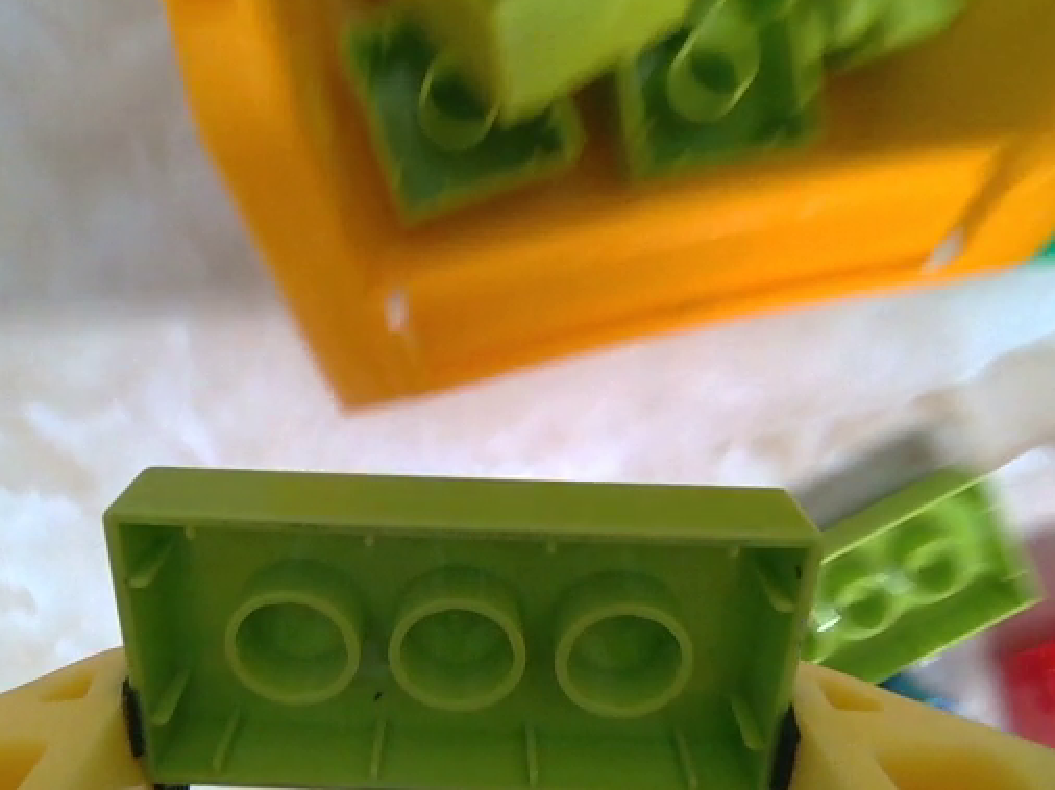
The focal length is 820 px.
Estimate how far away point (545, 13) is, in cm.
10.4
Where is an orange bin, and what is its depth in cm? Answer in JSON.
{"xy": [960, 149], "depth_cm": 12.2}
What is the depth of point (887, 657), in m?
0.17
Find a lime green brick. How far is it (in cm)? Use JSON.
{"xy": [345, 632], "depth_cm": 7.9}
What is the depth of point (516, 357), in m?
0.14
